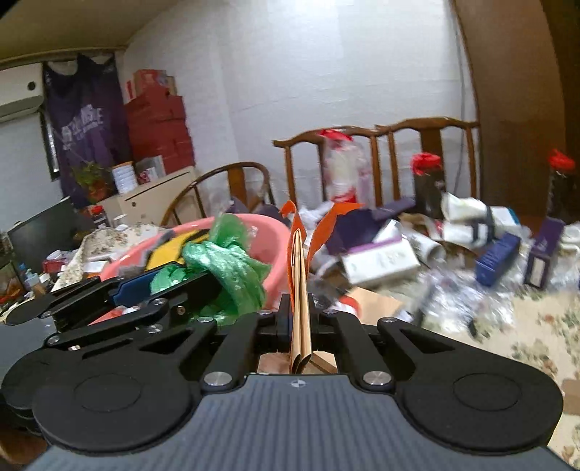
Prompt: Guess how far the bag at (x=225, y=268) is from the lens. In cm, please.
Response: 16.3 cm

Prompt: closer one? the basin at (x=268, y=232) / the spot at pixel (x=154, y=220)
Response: the basin at (x=268, y=232)

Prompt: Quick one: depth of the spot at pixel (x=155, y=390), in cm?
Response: 4.7 cm

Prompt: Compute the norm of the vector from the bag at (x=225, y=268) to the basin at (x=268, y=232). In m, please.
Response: 0.269 m

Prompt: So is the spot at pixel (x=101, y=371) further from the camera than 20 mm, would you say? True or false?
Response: true

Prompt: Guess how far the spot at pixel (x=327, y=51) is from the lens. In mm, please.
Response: 1156 mm

